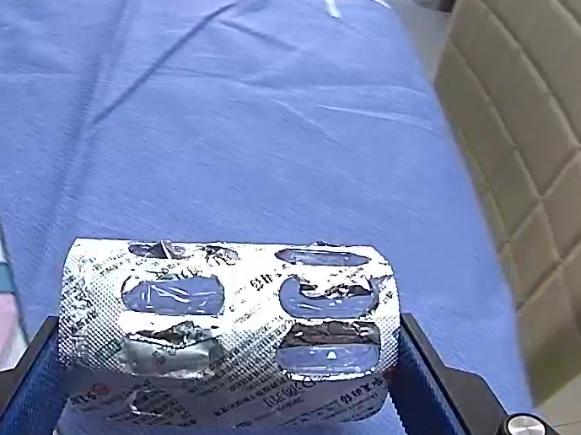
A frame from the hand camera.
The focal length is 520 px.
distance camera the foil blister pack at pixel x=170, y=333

Roughly 10.2 cm from the viewpoint.

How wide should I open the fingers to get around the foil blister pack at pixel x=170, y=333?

4.1 cm wide.

